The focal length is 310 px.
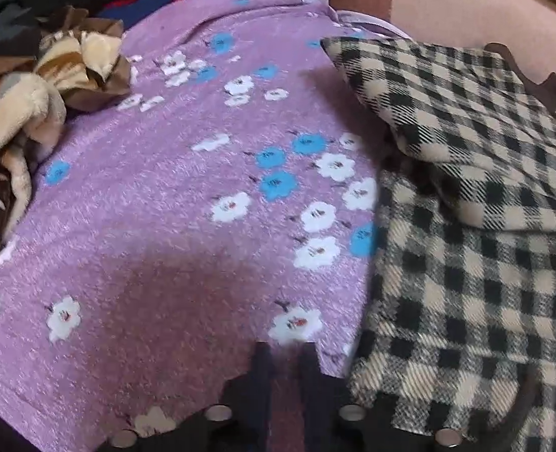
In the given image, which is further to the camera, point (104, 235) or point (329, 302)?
point (104, 235)

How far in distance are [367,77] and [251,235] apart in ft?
0.415

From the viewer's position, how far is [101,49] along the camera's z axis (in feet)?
0.792

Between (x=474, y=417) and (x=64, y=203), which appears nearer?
(x=474, y=417)

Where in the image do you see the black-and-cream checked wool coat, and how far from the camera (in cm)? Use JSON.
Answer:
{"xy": [516, 258], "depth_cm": 14.6}

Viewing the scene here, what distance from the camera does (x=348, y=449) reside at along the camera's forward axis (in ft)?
0.203

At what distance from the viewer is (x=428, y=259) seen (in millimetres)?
144

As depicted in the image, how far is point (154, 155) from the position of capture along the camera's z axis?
20.0 cm

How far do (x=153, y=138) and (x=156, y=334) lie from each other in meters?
0.146

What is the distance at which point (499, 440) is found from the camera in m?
0.088

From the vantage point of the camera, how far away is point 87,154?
210mm

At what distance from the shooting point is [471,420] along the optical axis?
0.319 feet

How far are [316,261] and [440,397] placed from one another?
0.087 meters

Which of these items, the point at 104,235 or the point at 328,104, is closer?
the point at 104,235

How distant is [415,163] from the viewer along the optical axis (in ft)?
0.579

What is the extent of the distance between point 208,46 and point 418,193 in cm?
26.3

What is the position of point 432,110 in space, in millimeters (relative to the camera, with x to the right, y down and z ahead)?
(93, -74, 166)

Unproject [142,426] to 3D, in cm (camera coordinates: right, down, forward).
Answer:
(-5.9, 8.2, 10.3)
